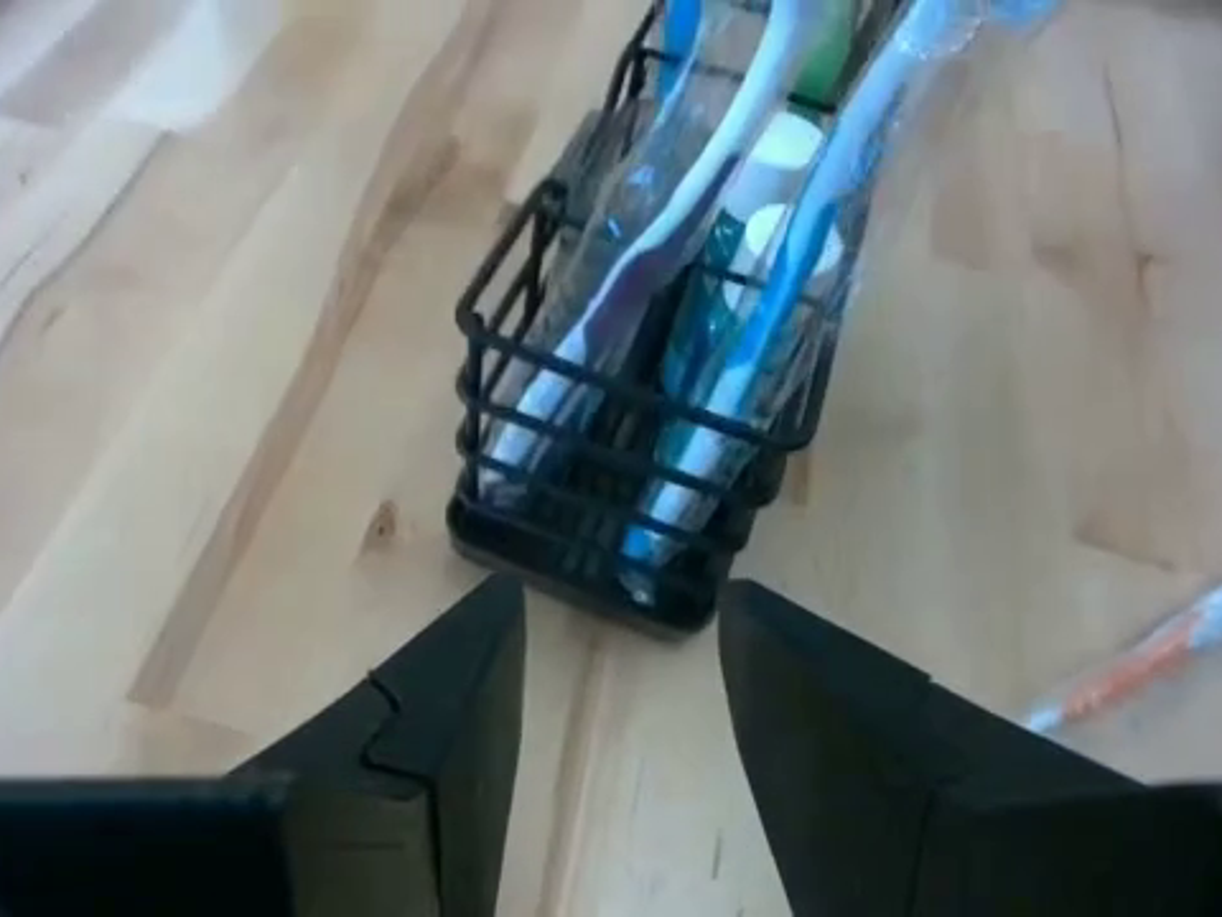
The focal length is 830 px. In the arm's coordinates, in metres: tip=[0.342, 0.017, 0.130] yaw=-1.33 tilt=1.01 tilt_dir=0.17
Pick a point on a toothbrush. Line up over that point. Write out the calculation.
Toothbrush: at (647, 266)
Where the gripper would land: (530, 863)
Gap right in the picture ~ 0.020 m
Gap up in the picture ~ 0.129 m
Picture right, in the arm's axes = (cos(yaw), sin(yaw)) = (cos(-1.33), sin(-1.33)) = (0.238, -0.971)
Picture up, in the arm's axes = (-sin(yaw), cos(yaw)) = (0.971, 0.238)
Move = gap right * picture right + gap up * picture up = 0.020 * (0.238, -0.971) + 0.129 * (0.971, 0.238) = (0.130, 0.011) m
Goal = tip + move = (0.342, 0.017) + (0.130, 0.011) = (0.472, 0.028) m
Length of the move = sqrt(0.130**2 + 0.011**2) = 0.130 m
Lined up to begin with (within 0.02 m)? 0.130 >= 0.02, so no
